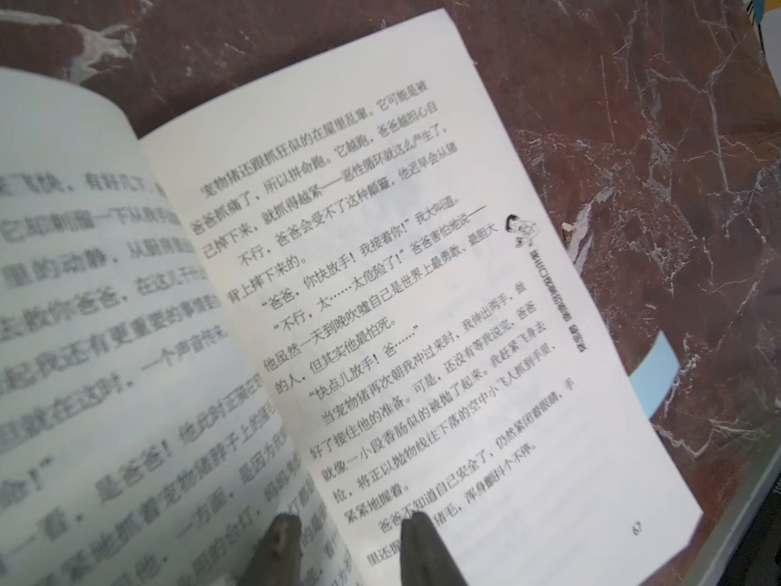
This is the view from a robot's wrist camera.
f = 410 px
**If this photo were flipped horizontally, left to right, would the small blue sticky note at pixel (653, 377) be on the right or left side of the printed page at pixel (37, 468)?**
left

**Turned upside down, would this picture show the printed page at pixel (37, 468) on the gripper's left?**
no

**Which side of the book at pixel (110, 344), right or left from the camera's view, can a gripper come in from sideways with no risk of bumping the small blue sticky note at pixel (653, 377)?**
left

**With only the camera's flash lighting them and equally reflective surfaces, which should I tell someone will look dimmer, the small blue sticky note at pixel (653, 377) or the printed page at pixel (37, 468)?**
the small blue sticky note

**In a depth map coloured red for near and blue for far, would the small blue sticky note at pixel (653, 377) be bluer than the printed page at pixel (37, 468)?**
yes

